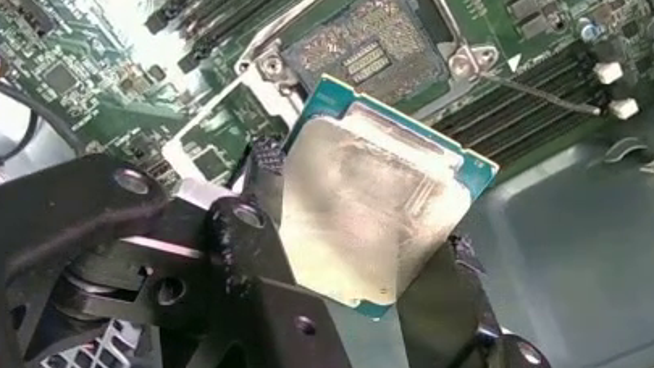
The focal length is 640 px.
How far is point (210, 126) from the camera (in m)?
0.309
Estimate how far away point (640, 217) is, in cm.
25.9
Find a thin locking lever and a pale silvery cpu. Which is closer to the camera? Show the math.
Thin locking lever: at (561, 100), depth ≈ 29.5 cm
Pale silvery cpu: at (370, 207), depth ≈ 14.4 cm
Depths: 14.4 < 29.5
Closer to the camera: pale silvery cpu
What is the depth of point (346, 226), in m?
0.147
